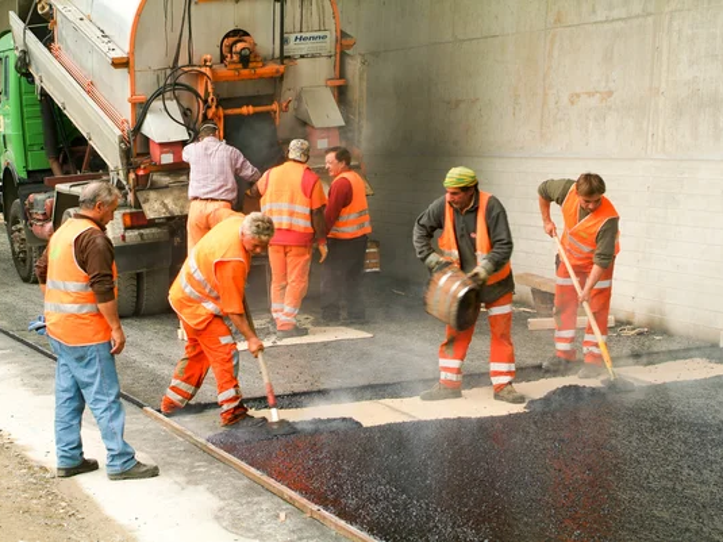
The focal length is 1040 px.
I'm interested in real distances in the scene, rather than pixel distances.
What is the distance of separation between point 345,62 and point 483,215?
4.29 meters

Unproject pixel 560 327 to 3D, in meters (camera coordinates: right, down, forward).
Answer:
(1.49, 0.43, 7.79)

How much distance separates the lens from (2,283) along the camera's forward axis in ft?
40.4

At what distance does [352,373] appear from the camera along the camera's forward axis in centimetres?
780

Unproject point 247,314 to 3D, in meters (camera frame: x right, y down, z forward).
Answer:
(-0.69, 0.26, 6.34)

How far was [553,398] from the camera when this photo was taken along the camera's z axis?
6.91 meters

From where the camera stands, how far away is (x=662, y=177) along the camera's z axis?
9192mm

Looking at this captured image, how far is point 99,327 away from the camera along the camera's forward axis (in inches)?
213

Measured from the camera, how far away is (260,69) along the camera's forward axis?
32.4 ft

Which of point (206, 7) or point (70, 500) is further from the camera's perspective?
point (206, 7)

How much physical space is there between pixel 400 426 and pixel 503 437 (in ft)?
2.06

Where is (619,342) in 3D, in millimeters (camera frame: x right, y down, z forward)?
(2226, 618, 8969)

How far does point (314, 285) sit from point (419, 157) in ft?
7.14

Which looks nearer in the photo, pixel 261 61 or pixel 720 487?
pixel 720 487

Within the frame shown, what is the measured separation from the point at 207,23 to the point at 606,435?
5.58 metres

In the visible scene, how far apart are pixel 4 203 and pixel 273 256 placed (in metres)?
5.38

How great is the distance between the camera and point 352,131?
10806mm

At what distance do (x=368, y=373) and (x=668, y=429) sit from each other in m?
2.36

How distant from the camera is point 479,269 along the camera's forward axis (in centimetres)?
661

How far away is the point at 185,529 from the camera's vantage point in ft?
15.9

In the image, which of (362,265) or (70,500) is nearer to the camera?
(70,500)
